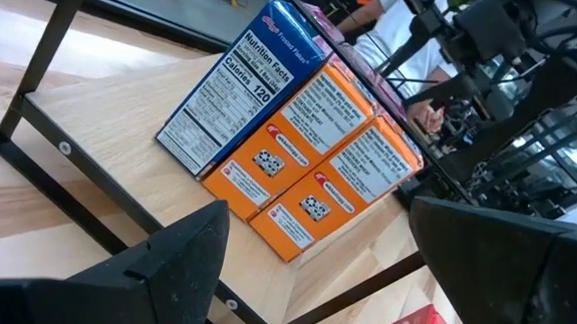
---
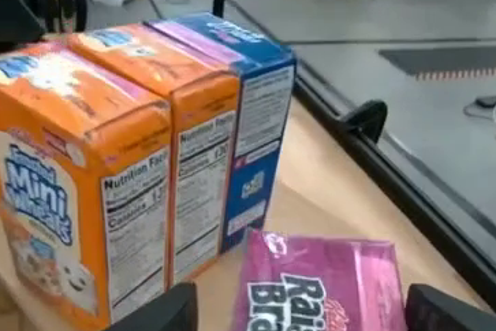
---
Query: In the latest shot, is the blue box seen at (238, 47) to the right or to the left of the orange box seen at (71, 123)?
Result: Right.
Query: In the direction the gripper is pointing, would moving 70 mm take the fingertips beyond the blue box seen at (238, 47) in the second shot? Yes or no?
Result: No.
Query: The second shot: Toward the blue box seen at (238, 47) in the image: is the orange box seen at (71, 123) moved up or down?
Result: Up.
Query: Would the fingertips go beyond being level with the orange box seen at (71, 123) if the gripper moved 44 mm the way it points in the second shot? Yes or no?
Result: No.
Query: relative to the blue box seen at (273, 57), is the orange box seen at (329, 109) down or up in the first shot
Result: Down.
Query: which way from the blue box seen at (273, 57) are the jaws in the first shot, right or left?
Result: Right.
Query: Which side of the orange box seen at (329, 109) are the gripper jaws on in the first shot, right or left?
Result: Left.
